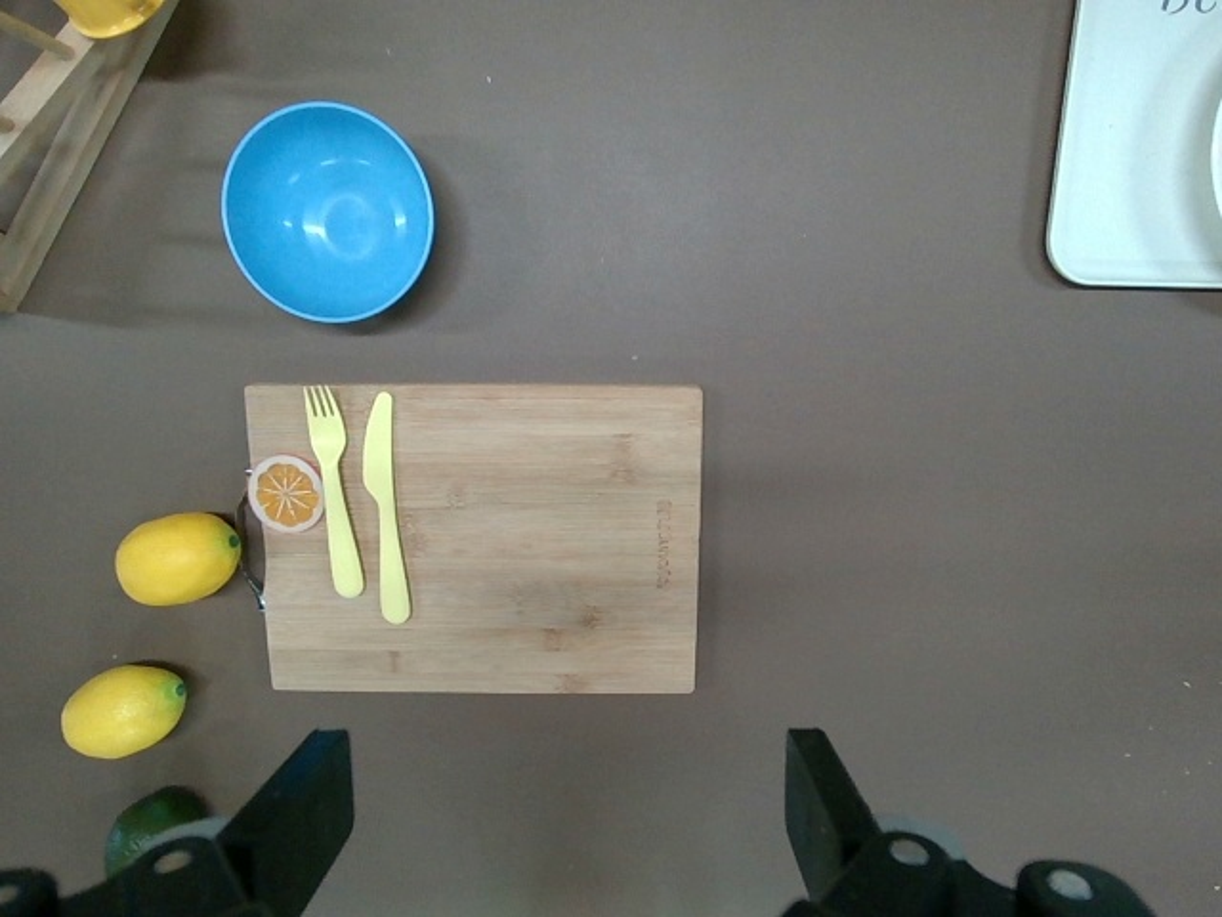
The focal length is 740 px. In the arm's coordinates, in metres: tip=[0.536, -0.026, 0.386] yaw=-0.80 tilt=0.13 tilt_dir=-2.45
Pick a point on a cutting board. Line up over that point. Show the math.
Cutting board: at (548, 497)
Where the gripper would land: (607, 436)
Gap right in the image: about -0.044 m
Gap up in the image: about -0.044 m
Image right, in the arm's axes = (cos(yaw), sin(yaw)) = (cos(-0.80), sin(-0.80)) = (0.697, -0.717)
Image up, in the arm's axes = (-sin(yaw), cos(yaw)) = (0.717, 0.697)
Move = gap right * image right + gap up * image up = -0.044 * (0.697, -0.717) + (-0.044) * (0.717, 0.697) = (-0.062, 0.001) m
New position = tip + move = (0.536, -0.026) + (-0.062, 0.001) = (0.474, -0.025) m
Distance to move = sqrt((-0.062)^2 + 0.001^2) = 0.062 m
Lined up before moving (within 0.02 m)? 0.062 >= 0.02, so no
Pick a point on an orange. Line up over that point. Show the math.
Orange: at (281, 488)
Where the gripper would land: (607, 436)
Gap right in the image: about -0.239 m
Gap up in the image: about -0.032 m
Image right, in the arm's axes = (cos(yaw), sin(yaw)) = (cos(-0.80), sin(-0.80)) = (0.697, -0.717)
Image up, in the arm's axes = (-sin(yaw), cos(yaw)) = (0.717, 0.697)
Move = gap right * image right + gap up * image up = -0.239 * (0.697, -0.717) + (-0.032) * (0.717, 0.697) = (-0.190, 0.149) m
New position = tip + move = (0.536, -0.026) + (-0.190, 0.149) = (0.346, 0.123) m
Distance to move = sqrt((-0.190)^2 + 0.149^2) = 0.241 m
Lined up before moving (within 0.02 m)? 0.241 >= 0.02, so no
